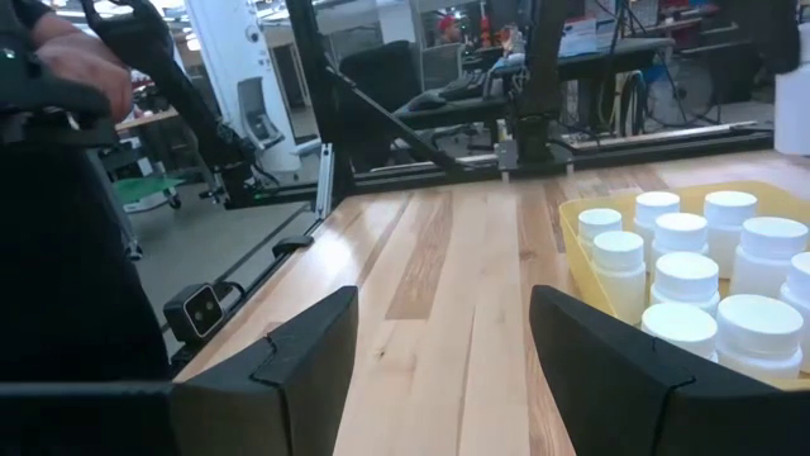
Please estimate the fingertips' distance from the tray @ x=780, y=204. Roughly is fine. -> Roughly 0.41 m
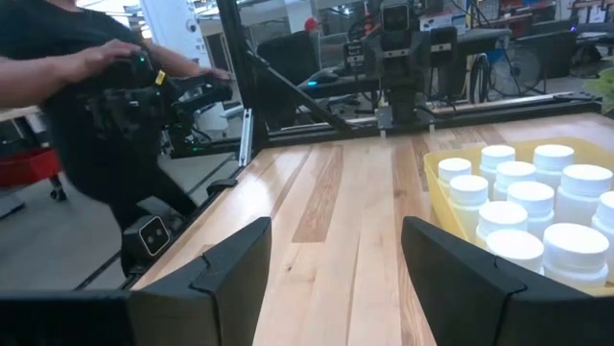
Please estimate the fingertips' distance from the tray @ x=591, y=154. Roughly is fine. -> Roughly 0.41 m
